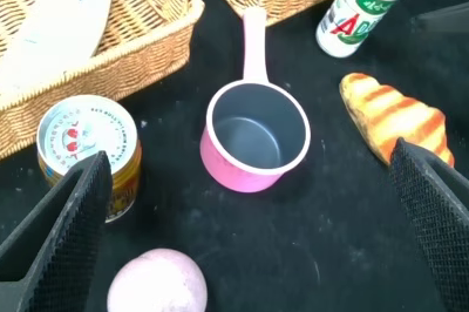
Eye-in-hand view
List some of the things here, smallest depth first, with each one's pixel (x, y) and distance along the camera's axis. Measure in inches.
gold tin can: [75, 128]; 9.4 in
pink saucepan: [256, 133]; 14.2 in

